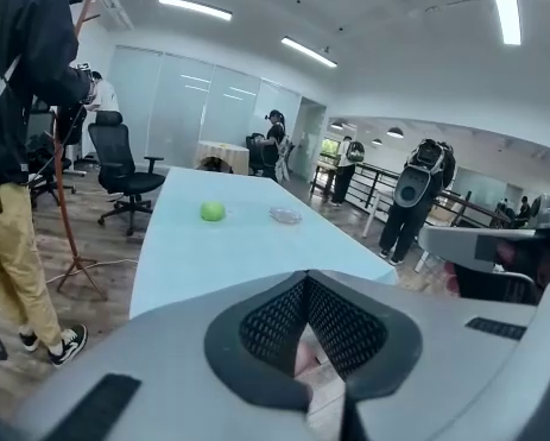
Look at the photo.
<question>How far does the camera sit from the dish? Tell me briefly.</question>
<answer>The depth of the dish is 0.84 meters.</answer>
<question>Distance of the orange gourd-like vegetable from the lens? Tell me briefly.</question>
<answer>I can't spot any orange gourd-like vegetable.</answer>
